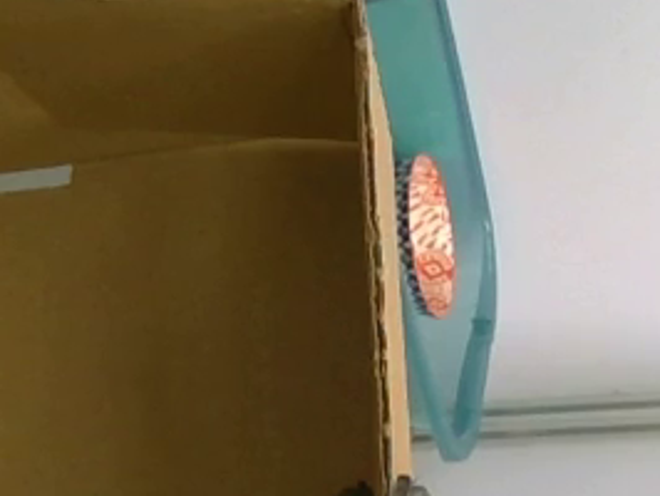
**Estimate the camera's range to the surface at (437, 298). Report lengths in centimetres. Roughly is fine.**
It's about 70 cm away.

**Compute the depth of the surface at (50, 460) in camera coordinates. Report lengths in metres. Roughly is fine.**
Approximately 0.18 m.

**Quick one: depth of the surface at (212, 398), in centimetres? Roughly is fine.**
It's about 18 cm away.

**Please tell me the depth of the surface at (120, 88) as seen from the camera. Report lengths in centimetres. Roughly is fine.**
Somewhere near 17 cm.

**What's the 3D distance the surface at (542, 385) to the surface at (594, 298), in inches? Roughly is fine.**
The distance is about 4 in.

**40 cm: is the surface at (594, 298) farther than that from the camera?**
yep

